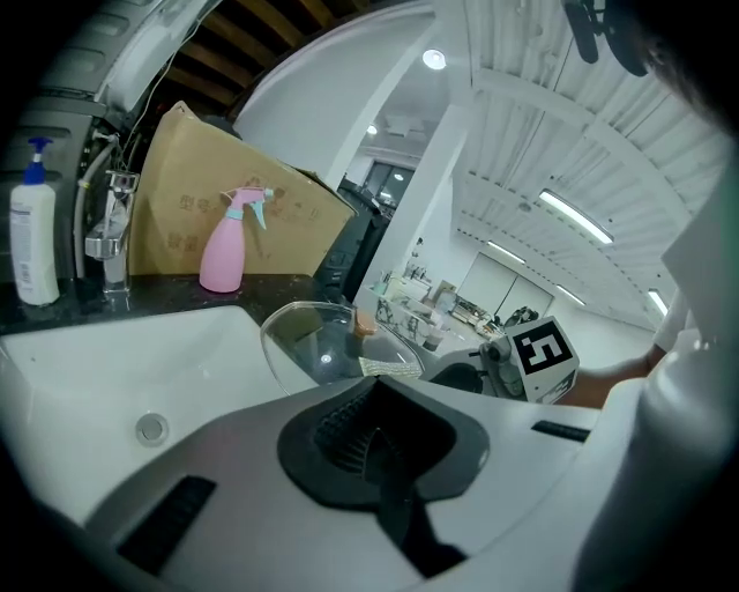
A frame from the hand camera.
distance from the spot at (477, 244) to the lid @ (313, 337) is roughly 5.8 m
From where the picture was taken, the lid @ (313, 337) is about 0.3 m away.
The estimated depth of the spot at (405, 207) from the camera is 1.4 m.
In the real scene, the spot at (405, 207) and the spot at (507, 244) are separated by 4.3 m, point to point.
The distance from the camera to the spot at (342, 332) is 0.4 m.
